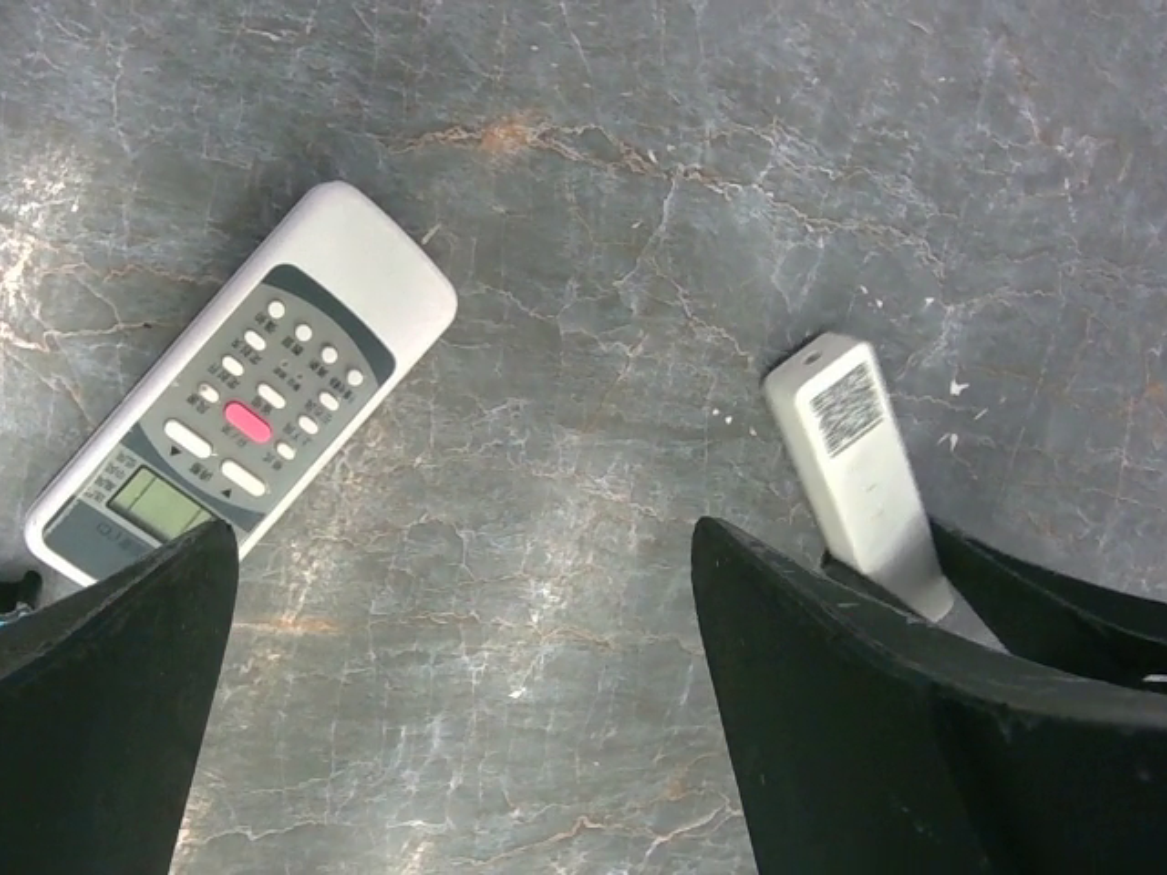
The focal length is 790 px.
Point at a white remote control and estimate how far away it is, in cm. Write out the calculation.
Pixel: (274, 374)
Opposite edges: (170, 349), (312, 475)
Apparent size = √((312 - 170)² + (475 - 349)²) = 190 px
Real size ≈ 5.2 cm
Depth = focal length × real size / apparent size = 790 × 5.2 / 190 = 21.6 cm
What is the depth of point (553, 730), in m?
0.315
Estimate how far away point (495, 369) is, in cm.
25.8
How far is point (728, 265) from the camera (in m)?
0.277
